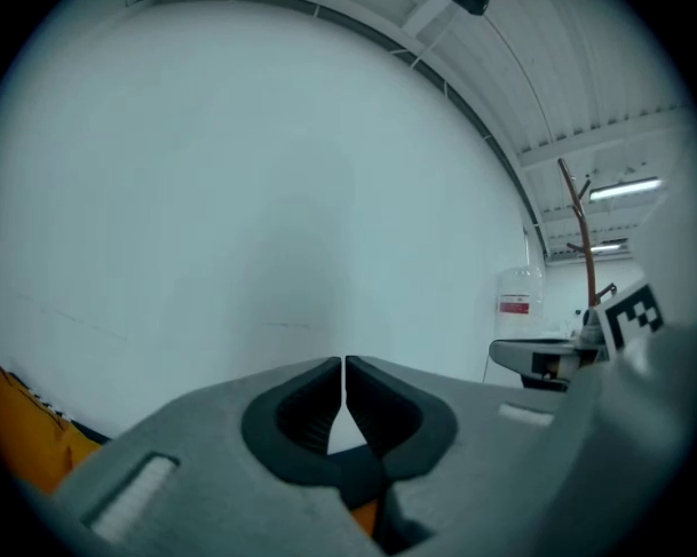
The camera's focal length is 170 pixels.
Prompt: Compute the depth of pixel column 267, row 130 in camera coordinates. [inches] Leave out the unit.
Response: 12.5

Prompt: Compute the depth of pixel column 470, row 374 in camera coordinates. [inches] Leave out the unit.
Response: 27.0

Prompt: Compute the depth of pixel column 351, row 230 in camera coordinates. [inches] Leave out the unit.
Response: 16.1

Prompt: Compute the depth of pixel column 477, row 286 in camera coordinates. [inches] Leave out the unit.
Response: 27.9

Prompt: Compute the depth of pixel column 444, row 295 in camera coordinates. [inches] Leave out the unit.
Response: 22.5

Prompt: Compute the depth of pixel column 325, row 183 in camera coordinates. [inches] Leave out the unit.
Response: 15.1

